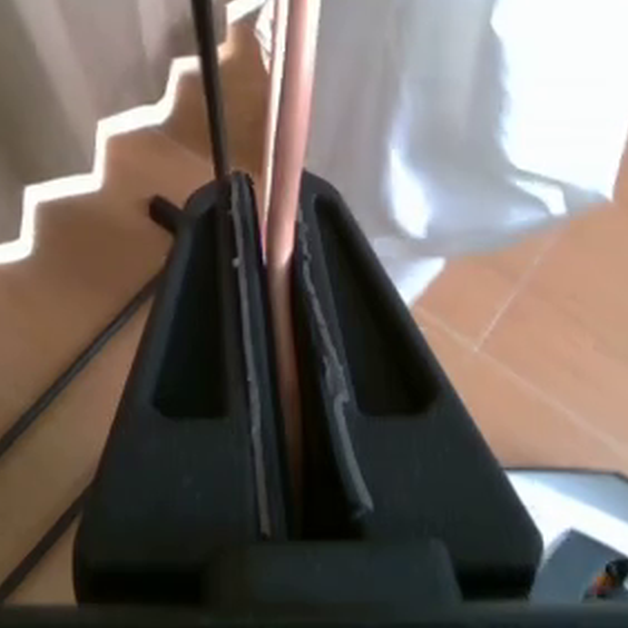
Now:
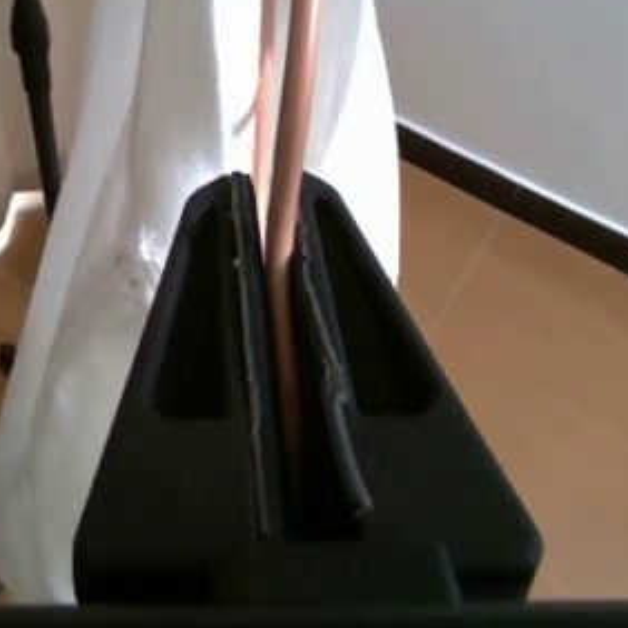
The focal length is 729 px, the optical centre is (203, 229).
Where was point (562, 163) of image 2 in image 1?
out of view
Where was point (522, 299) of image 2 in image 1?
out of view
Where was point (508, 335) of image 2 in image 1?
out of view
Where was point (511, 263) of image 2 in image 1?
out of view
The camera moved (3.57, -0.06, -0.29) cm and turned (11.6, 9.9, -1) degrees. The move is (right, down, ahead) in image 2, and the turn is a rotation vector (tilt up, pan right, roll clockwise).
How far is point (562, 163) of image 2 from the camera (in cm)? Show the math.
Same point in image 1: out of view, so can't triangulate
Depth by eye ≈ 143.0 cm
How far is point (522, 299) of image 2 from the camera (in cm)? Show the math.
Same point in image 1: out of view, so can't triangulate
Depth by eye ≈ 146.0 cm
